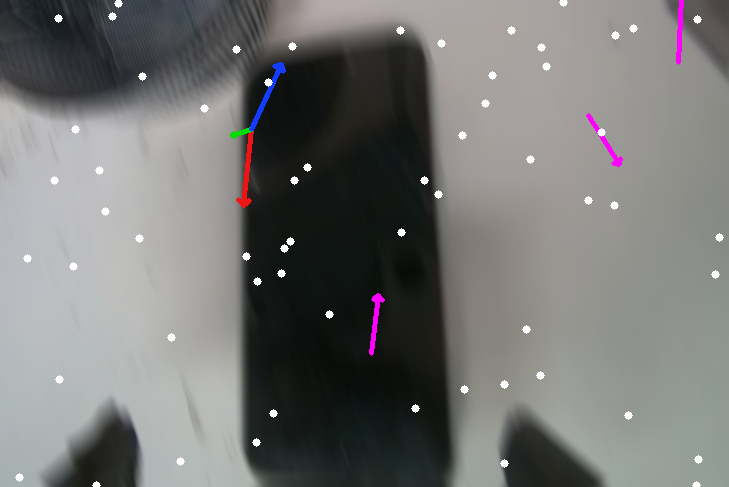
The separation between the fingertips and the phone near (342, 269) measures 5.1 cm.
